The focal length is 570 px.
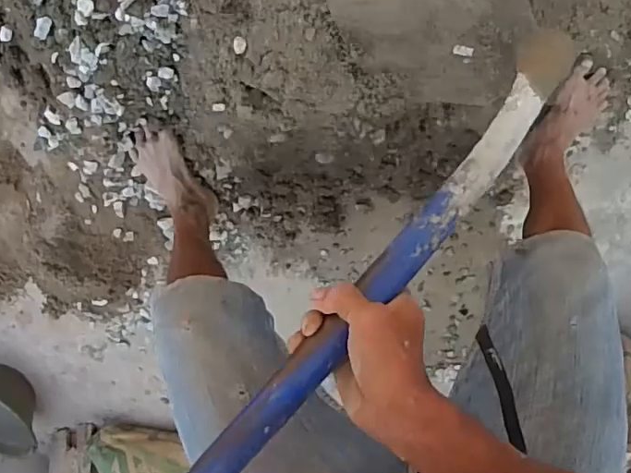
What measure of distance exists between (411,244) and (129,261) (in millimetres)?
815

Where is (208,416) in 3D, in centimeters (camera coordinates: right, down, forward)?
(-11.6, 18.7, 56.5)

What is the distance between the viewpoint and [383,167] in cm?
96.7

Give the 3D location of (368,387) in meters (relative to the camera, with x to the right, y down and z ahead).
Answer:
(0.034, 0.103, 0.377)

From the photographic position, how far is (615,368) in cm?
53.4

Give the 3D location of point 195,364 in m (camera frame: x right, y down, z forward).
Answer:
(-0.131, 0.136, 0.585)

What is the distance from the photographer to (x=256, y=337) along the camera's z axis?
642 mm

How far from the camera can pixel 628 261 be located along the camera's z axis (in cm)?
115.0

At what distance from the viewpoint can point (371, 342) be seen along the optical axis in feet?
1.259

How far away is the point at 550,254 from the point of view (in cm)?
63.0

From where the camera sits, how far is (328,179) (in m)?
0.985

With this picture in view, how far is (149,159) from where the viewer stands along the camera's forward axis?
96.5 centimetres

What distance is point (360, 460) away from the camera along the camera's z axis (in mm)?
536

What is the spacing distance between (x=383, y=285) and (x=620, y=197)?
877 mm
